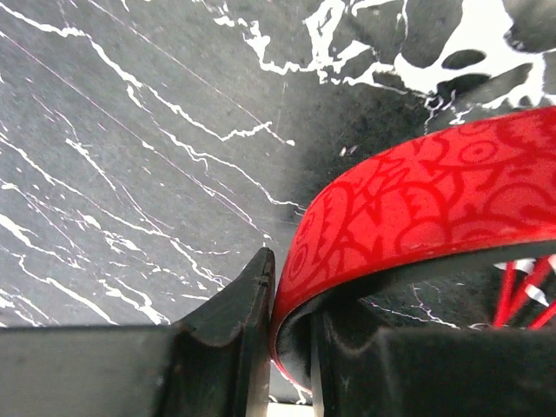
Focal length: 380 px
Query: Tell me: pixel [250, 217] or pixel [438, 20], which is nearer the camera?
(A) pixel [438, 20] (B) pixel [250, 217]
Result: (A) pixel [438, 20]
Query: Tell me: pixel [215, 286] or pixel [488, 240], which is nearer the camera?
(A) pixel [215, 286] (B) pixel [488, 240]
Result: (B) pixel [488, 240]
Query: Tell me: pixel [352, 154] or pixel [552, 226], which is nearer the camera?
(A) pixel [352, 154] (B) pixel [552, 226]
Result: (B) pixel [552, 226]
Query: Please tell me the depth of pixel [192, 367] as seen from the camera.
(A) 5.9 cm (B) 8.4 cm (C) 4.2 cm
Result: (C) 4.2 cm
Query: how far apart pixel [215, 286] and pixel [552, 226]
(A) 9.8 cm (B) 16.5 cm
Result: (B) 16.5 cm
